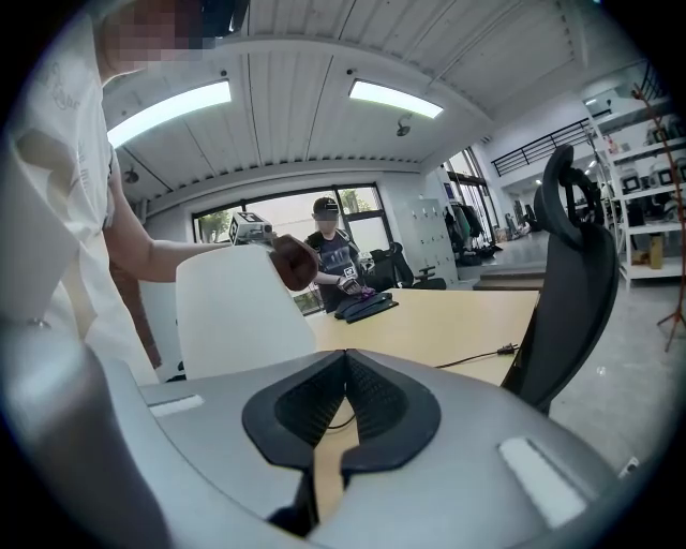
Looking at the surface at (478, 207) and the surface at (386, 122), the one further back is the surface at (478, 207).
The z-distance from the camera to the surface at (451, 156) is 2.49 m.
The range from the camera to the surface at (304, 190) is 2.74 m.
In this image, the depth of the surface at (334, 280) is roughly 1.10 m.
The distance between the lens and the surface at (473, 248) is 3.41 m.
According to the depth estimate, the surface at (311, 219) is 2.78 m from the camera.
